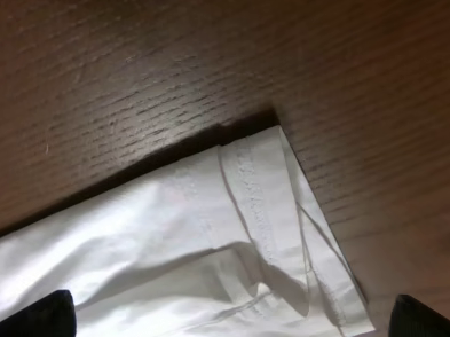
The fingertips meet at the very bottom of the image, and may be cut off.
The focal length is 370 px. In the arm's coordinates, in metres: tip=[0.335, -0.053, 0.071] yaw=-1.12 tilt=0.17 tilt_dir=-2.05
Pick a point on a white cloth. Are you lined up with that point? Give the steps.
White cloth: pixel (196, 260)
Going straight down, the gripper lands at: (214, 168)
Gap right in the image ≈ -0.011 m
Gap up in the image ≈ -0.056 m
Image right, in the arm's axes = (cos(yaw), sin(yaw)) = (cos(-1.12), sin(-1.12)) = (0.436, -0.900)
Image up, in the arm's axes = (-sin(yaw), cos(yaw)) = (0.900, 0.436)
Move = gap right · image right + gap up · image up = -0.011 · (0.436, -0.900) + (-0.056) · (0.900, 0.436) = (-0.055, -0.015) m
New position = tip + move = (0.335, -0.053) + (-0.055, -0.015) = (0.280, -0.068) m
Length of the move = √((-0.055)² + (-0.015)²) = 0.057 m
Lined up (within 0.02 m)? 0.057 ≥ 0.02, so no
